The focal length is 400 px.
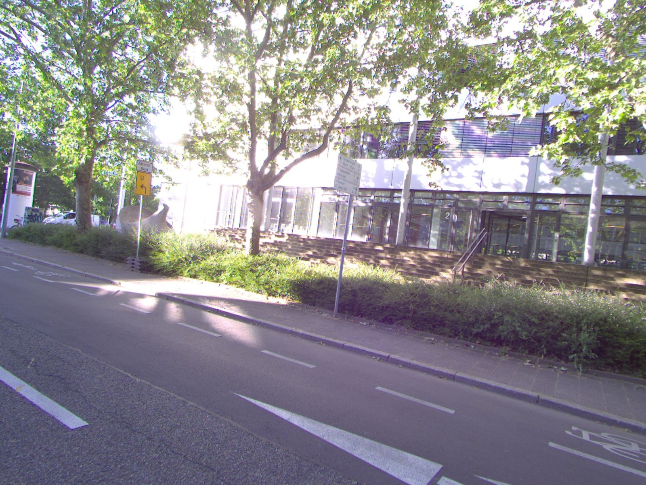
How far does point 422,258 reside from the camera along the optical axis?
16.7 metres

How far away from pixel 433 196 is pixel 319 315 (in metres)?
19.5

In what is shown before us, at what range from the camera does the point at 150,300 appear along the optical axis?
9.28 m

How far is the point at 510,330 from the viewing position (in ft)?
23.4

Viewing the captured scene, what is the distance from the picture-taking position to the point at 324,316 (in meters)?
9.27

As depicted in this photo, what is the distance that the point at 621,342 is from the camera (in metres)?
6.34

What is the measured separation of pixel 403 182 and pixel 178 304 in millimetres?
12231

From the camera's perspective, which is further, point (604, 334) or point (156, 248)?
point (156, 248)

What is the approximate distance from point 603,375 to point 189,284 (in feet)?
33.3

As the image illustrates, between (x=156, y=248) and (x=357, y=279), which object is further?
(x=156, y=248)

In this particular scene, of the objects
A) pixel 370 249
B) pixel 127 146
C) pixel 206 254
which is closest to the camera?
pixel 206 254

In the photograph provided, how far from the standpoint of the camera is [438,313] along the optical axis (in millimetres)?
8304

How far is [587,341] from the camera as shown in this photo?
6.39m

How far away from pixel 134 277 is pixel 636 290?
15.5m

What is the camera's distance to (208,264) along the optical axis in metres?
12.2

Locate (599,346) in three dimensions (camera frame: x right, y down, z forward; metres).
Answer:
(4.77, 1.72, 6.66)

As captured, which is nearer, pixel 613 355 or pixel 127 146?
pixel 613 355

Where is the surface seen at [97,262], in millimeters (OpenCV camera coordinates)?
(-8380, 706, 15139)

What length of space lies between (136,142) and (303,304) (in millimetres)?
13665

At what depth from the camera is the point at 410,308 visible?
337 inches

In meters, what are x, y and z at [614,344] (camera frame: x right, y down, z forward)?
(4.90, 1.64, 6.46)

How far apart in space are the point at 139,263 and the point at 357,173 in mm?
8093

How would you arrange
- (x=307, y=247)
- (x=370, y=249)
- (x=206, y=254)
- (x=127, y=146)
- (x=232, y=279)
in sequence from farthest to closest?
(x=127, y=146), (x=307, y=247), (x=370, y=249), (x=206, y=254), (x=232, y=279)
